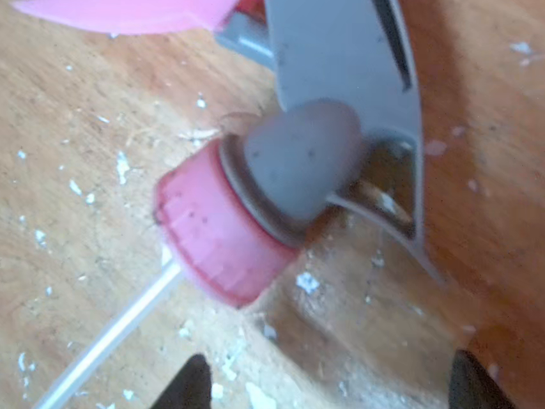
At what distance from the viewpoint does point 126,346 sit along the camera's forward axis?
139 mm

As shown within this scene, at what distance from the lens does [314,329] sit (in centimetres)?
11.3

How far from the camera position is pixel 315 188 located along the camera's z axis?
0.280 feet

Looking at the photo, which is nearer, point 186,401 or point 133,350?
point 186,401

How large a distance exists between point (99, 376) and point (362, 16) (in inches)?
4.93

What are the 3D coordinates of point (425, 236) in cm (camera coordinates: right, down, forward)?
(3.5, 0.6, 9.5)

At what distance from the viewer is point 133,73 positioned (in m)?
0.12

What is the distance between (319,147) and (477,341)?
0.182ft

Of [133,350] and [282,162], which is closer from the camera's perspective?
[282,162]

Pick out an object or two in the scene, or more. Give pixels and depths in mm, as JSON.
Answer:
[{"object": "pink-and-grey spray nozzle", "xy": [330, 43], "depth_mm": 81}]

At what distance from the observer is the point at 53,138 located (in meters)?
0.13

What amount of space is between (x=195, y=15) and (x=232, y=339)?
0.256 ft

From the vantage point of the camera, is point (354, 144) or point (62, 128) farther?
point (62, 128)

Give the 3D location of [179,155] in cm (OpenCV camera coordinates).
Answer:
(-2.3, -1.3, 11.7)

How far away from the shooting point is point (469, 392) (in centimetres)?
8.5

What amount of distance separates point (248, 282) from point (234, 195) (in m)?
0.02

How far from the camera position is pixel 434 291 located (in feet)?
0.32

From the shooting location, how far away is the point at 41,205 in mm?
141
